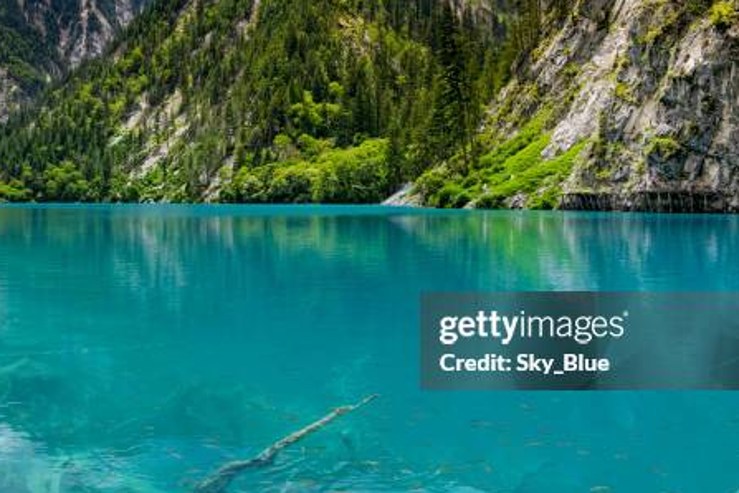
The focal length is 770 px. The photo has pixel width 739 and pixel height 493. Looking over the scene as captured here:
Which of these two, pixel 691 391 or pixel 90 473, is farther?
pixel 691 391

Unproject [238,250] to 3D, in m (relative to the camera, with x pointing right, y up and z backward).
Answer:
(-9.21, -0.29, -53.77)

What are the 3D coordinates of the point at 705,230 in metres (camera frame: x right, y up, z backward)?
(27.39, 1.30, -64.34)

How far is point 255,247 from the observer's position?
56.6 m

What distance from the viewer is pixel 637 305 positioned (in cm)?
2869

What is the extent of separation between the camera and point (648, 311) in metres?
27.6

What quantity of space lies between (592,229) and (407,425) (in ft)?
179

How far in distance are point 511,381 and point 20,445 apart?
10.8 meters

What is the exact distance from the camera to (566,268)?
38764 mm

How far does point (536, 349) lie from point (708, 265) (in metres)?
23.5

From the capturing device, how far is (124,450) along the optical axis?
13960mm

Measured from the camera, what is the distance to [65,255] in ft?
170

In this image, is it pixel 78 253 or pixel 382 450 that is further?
pixel 78 253

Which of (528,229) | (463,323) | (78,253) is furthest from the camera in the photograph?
(528,229)

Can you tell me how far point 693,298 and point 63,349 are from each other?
2331 cm

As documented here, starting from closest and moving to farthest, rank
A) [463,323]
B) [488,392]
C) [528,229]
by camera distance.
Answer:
1. [488,392]
2. [463,323]
3. [528,229]

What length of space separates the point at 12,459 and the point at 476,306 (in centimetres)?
1685

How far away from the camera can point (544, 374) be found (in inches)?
756

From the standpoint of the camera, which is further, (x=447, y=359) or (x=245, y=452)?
(x=447, y=359)

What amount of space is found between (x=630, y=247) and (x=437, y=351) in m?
33.9

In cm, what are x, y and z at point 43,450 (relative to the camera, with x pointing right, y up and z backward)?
(-600, -376, -1394)

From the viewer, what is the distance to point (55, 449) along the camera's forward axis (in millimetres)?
14062

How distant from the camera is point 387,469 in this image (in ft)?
43.0
